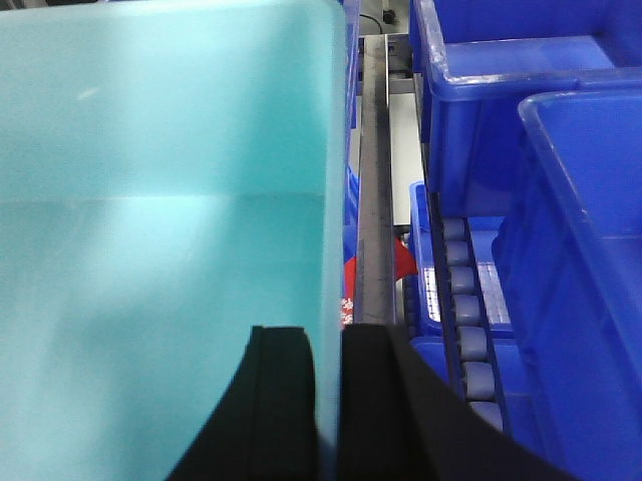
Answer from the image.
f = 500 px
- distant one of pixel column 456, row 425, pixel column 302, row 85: pixel column 302, row 85
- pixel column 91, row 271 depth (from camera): 239 mm
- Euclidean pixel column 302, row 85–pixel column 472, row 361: 314 mm
